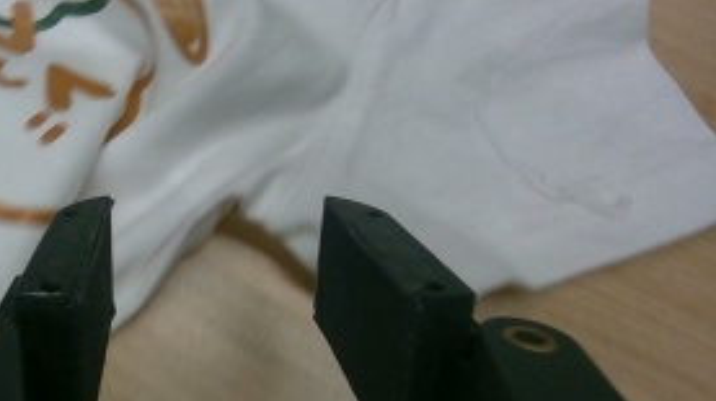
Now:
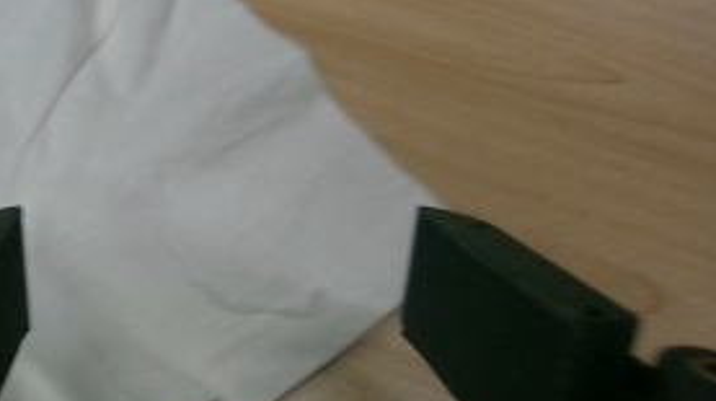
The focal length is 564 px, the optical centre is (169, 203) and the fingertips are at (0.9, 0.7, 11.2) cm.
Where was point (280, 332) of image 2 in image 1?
[585, 222]
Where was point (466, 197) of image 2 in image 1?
out of view
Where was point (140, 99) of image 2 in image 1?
out of view
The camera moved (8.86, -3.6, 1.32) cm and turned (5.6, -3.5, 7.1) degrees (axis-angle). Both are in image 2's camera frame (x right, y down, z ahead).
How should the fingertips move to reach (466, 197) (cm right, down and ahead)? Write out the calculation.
In image 1: out of view, so can't triangulate
Depth: about 14.5 cm
Right of the camera = (x - centre x) * depth / focal length = (466 - 169) * 14.5 / 564 = 7.6 cm
Down from the camera = (y - centre y) * depth / focal length = (197 - 203) * 14.5 / 564 = -0.2 cm
Offset = (right, down, depth) - fingertips = (7.6, -0.2, 14.5) - (0.9, 0.7, 11.2) = (6.7, -0.9, 3.3) cm
Between the fingers? no
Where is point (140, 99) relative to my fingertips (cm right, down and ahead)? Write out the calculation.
In image 1: out of view, so can't triangulate
Depth: about 16.6 cm
Right of the camera = (x - centre x) * depth / focal length = (140 - 169) * 16.6 / 564 = -0.9 cm
Down from the camera = (y - centre y) * depth / focal length = (99 - 203) * 16.6 / 564 = -3.1 cm
Offset = (right, down, depth) - fingertips = (-0.9, -3.1, 16.6) - (0.9, 0.7, 11.2) = (-1.8, -3.8, 5.4) cm
Between the fingers? no
